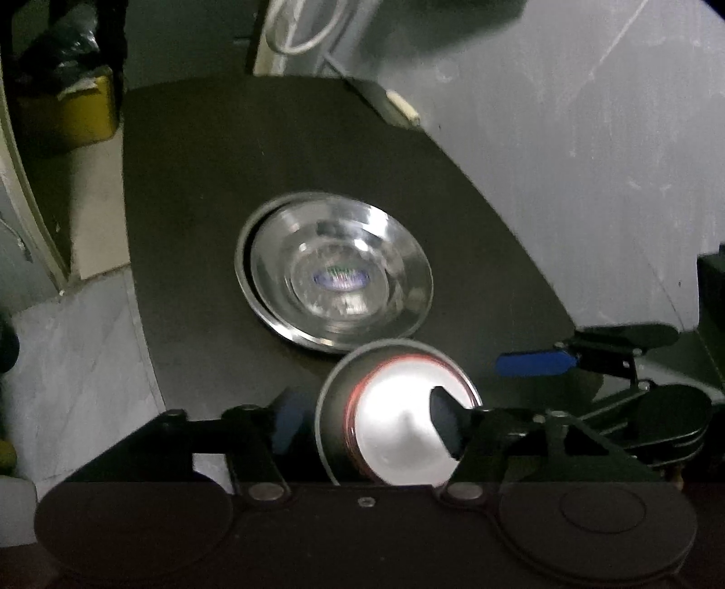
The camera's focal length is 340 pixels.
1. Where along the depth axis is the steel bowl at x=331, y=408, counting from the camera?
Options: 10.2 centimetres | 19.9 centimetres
19.9 centimetres
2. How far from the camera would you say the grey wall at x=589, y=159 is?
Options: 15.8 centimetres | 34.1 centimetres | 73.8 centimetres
34.1 centimetres
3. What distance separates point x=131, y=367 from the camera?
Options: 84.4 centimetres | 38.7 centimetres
84.4 centimetres
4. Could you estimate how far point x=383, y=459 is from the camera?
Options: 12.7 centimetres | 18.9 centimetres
18.9 centimetres
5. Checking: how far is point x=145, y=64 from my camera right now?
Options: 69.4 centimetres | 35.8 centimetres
69.4 centimetres
